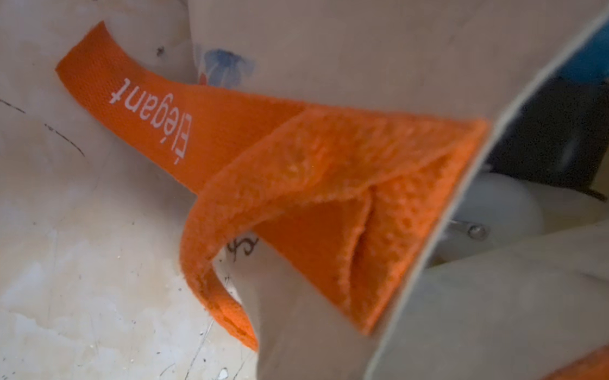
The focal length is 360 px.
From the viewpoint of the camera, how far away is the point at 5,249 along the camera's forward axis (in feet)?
0.544

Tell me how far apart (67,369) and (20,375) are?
2.2 cm

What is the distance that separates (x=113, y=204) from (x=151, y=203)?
0.021 metres

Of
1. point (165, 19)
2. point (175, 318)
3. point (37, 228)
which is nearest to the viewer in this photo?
point (37, 228)

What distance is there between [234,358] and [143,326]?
61 mm

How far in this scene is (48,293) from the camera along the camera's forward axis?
173mm

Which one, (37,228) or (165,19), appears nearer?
(37,228)

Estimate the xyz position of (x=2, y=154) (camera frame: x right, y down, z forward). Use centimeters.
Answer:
(-15.5, -1.7, 17.1)

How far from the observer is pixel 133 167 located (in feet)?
0.668

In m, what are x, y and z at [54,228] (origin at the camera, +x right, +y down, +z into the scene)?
(-0.134, 0.019, 0.178)

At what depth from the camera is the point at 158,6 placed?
0.736 feet

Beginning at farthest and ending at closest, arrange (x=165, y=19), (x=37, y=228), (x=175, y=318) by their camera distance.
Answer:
(x=165, y=19)
(x=175, y=318)
(x=37, y=228)

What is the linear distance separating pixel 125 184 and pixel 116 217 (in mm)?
19

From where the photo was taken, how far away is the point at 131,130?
177 mm

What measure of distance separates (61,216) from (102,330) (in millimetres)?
63

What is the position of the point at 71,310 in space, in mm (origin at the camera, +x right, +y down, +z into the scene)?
(-126, 61, 177)

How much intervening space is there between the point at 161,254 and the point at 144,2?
0.463 feet

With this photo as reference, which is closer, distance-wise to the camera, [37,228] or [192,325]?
[37,228]

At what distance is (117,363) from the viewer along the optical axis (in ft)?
0.605

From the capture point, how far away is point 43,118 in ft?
0.602

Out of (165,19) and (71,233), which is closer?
(71,233)

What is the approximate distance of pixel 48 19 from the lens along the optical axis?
19.2cm

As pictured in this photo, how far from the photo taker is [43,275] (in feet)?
0.566
